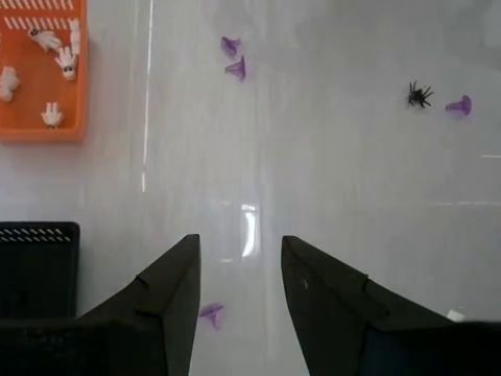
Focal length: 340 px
Operator: how much do we translate the arm in the plane perpendicular to the gripper's axis to target the black basket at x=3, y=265
Measure in millimetres.
Robot: 203 mm left, then 115 mm down
Operator: Operator here: in the gripper camera, should I jog up or down to aim at the tiny black spider at x=419, y=97?
Robot: Up
Operator: If you want to line up with the tiny black spider at x=419, y=97, is it a left or a right move?
Robot: Right
Operator: How much approach distance remains between the fingertips and the tiny black spider at x=419, y=97 in millimetres?
Robot: 302 mm
Operator: After a 70 mm push forward along its pointing axis, is the end effector still shy of the black basket?
Robot: Yep
